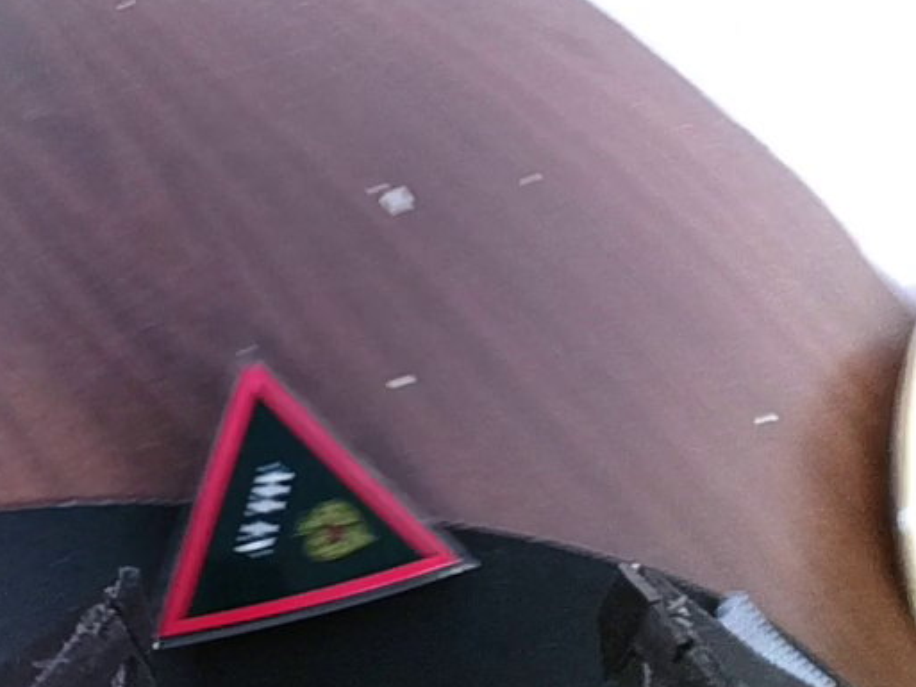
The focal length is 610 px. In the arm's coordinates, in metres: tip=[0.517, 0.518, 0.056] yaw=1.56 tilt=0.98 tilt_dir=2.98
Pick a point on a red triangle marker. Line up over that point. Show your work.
Red triangle marker: at (295, 532)
Where the gripper would land: (358, 613)
Error right in the picture: about -0.013 m
Error up in the picture: about 0.017 m
Picture right, in the arm's axes = (cos(yaw), sin(yaw)) = (cos(1.56), sin(1.56)) = (0.011, 1.000)
Picture up, in the arm's axes = (-sin(yaw), cos(yaw)) = (-1.000, 0.011)
Move = error right * picture right + error up * picture up = -0.013 * (0.011, 1.000) + 0.017 * (-1.000, 0.011) = (-0.017, -0.013) m
Goal = tip + move = (0.517, 0.518) + (-0.017, -0.013) = (0.500, 0.505) m
Distance to move = sqrt((-0.017)^2 + (-0.013)^2) = 0.021 m
Lined up before the move (within 0.02 m)? 0.021 >= 0.02, so no
